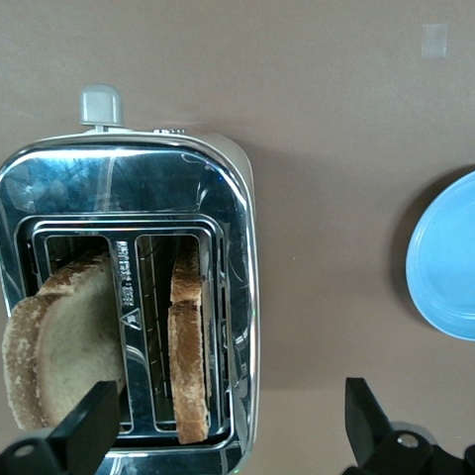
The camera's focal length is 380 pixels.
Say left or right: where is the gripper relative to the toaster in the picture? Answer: Right.
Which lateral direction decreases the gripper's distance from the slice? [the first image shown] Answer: Left.
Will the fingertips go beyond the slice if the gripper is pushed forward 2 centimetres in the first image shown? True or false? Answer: False.
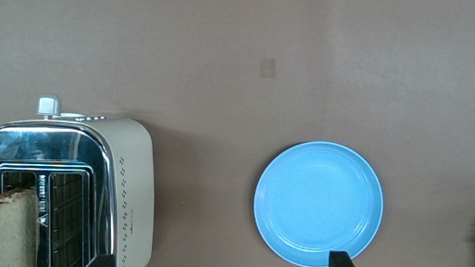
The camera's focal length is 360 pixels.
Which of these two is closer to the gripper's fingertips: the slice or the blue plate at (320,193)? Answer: The slice.
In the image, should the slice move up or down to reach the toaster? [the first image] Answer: Up.
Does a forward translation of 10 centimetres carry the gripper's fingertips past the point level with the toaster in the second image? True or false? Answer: False.
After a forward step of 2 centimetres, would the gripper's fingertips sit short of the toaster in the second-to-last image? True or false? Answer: True.
